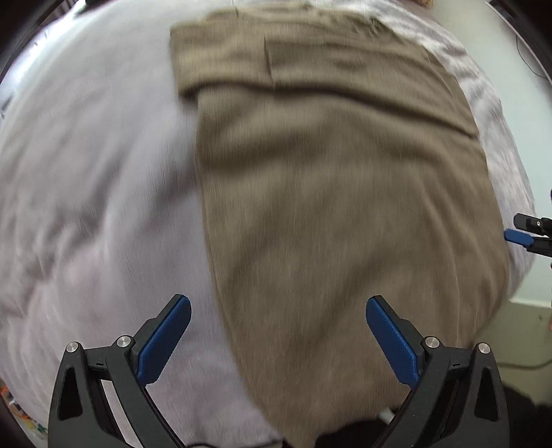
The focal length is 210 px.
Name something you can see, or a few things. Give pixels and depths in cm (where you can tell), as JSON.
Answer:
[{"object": "pale lilac bedspread", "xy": [90, 192]}, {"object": "olive-brown knit sweater", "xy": [338, 214], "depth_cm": 15.2}]

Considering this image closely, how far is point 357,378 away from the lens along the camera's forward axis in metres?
0.141

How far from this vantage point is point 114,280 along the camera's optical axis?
12.3 centimetres

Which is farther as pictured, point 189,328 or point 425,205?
point 425,205

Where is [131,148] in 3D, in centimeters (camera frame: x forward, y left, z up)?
(13.5, 12.0, 7.1)

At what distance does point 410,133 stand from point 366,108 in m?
0.055

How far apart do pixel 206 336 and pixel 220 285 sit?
4.1 cm

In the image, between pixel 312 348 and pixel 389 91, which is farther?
pixel 389 91

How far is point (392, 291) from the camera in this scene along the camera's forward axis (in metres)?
0.154

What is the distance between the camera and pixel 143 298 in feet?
0.418

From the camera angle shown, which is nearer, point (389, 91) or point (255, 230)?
point (255, 230)

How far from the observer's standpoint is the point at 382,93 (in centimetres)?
17.4

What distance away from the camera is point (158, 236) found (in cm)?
13.4

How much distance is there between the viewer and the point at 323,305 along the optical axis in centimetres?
14.4

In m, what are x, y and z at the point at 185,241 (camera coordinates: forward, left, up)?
(0.137, 0.063, -0.005)

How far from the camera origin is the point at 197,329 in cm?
13.3

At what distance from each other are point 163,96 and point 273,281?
0.604ft

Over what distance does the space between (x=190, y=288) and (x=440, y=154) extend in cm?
27.8
